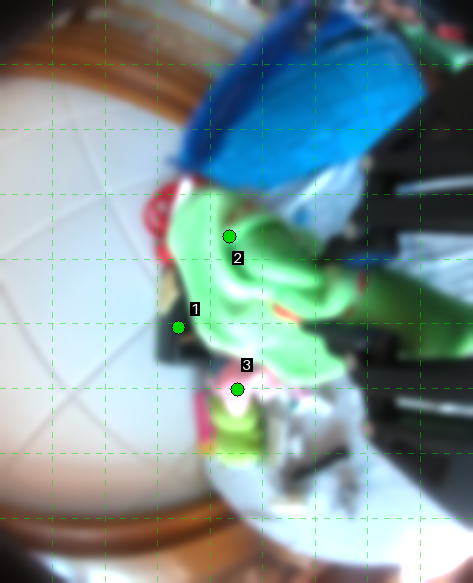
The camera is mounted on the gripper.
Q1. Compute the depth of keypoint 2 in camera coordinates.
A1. 11.4 centimeters.

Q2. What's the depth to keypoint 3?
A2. 43.8 centimeters.

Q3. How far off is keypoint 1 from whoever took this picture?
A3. 56.6 centimeters.

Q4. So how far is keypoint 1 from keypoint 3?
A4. 23.2 centimeters.

